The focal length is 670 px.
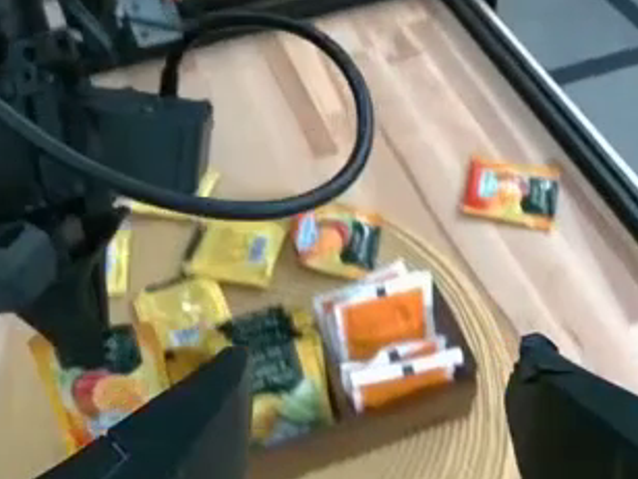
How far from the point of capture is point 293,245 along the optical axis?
548 mm

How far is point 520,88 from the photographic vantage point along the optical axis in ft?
2.121

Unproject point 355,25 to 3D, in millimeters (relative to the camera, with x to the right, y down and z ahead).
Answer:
(39, -228, 733)

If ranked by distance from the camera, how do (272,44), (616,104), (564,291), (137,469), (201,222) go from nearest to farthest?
(137,469) < (564,291) < (201,222) < (272,44) < (616,104)

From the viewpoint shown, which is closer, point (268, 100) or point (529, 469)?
point (529, 469)

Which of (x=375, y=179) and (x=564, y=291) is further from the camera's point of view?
(x=375, y=179)

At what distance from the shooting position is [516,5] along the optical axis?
221.1cm

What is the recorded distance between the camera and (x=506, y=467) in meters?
0.424

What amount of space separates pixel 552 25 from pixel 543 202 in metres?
1.787

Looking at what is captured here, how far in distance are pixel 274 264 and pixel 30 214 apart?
276 millimetres

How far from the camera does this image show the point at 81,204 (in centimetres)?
28.7

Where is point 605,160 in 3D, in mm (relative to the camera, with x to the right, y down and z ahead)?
(241, -66, 566)

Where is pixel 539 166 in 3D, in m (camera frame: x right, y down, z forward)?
(0.192, -0.063, 0.589)

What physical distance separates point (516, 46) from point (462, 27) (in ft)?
0.234

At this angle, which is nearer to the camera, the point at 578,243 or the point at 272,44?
the point at 578,243

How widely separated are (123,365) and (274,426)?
0.122m

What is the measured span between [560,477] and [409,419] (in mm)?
343

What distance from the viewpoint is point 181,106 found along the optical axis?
0.971ft

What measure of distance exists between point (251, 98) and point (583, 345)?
15.07 inches

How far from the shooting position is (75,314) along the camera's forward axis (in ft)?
1.008

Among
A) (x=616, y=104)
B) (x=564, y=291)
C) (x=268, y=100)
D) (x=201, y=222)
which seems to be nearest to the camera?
(x=564, y=291)

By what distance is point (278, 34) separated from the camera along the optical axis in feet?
2.406

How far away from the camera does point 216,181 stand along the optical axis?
601 millimetres
